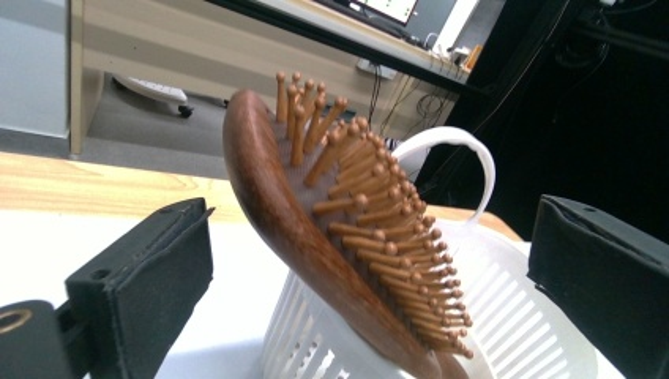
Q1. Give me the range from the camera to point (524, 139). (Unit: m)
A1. It's about 1.374 m away.

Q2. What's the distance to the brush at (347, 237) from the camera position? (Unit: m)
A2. Maybe 0.086 m.

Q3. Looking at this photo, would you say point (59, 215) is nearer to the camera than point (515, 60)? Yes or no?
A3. yes

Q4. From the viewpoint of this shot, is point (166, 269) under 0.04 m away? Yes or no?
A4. no

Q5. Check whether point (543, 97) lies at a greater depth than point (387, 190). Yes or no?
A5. yes

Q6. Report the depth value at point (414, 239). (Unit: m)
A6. Roughly 0.098 m from the viewpoint.

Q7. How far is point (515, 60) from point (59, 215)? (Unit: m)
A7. approx 1.364 m

